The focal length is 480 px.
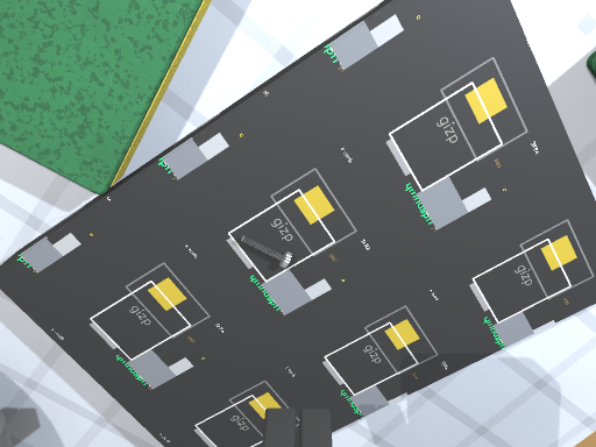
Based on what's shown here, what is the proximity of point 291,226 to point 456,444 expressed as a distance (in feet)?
0.618

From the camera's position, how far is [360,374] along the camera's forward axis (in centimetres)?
23.7

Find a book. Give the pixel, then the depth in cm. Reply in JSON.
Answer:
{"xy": [371, 213], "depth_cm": 20.4}

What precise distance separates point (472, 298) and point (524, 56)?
0.106 m

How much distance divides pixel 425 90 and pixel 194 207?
0.104 metres

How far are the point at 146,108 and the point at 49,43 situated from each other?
4.0 centimetres

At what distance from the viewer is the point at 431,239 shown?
209 mm

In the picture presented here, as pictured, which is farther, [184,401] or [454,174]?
[184,401]

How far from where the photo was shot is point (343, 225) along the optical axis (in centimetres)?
20.6

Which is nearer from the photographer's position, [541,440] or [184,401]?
[184,401]

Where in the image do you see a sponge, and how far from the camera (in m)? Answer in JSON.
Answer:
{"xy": [87, 79], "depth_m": 0.182}

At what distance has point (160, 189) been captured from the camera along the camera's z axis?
0.650 ft

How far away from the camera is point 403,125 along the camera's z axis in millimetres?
189

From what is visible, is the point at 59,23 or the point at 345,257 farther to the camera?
the point at 345,257

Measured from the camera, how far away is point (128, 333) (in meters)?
0.226

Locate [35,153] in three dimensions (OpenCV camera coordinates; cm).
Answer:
(-10.6, -2.8, 19.2)

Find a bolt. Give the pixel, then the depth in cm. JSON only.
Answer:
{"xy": [269, 252], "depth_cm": 20.5}

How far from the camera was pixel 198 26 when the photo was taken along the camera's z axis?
0.196 meters

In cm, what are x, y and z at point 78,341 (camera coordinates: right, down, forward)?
(-10.4, 5.6, 22.7)

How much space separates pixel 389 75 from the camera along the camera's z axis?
0.182m
